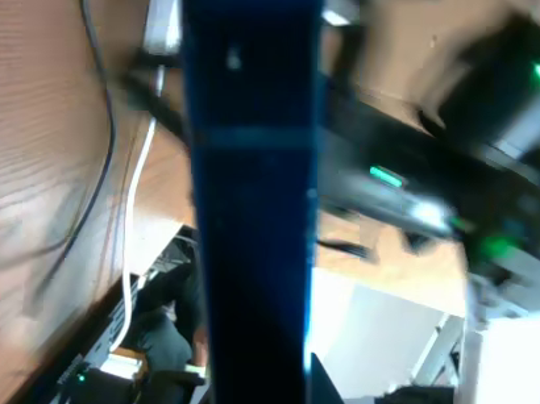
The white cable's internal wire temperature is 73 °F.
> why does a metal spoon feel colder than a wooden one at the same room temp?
Metal conducts heat away from your hand faster than wood does.
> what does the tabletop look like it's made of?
It looks like wood or a wood-grain laminate.
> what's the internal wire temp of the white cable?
73 °F
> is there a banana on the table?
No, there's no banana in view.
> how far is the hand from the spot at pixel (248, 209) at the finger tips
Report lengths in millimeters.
57 mm
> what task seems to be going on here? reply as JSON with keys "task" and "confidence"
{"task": "unclear, a dark blue object is held or sitting very close to the camera above a wooden table", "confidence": "low"}
